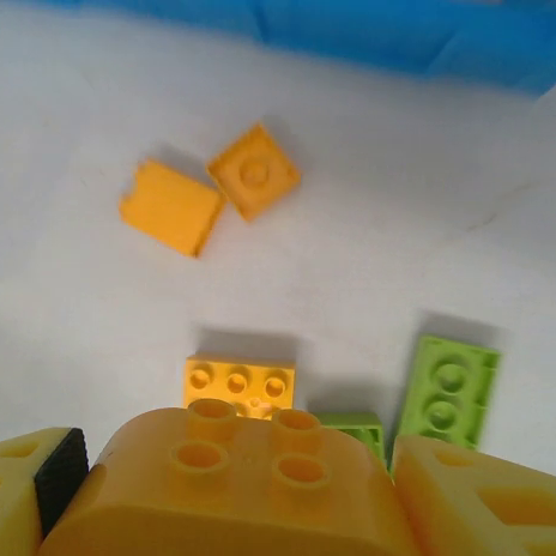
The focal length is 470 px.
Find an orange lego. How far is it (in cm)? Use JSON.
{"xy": [253, 173], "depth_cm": 20.9}
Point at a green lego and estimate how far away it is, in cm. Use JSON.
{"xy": [453, 372], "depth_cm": 19.7}
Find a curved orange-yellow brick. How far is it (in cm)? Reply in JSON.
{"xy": [198, 490], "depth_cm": 7.1}
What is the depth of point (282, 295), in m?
0.217
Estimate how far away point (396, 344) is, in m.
0.209
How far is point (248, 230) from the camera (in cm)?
21.9
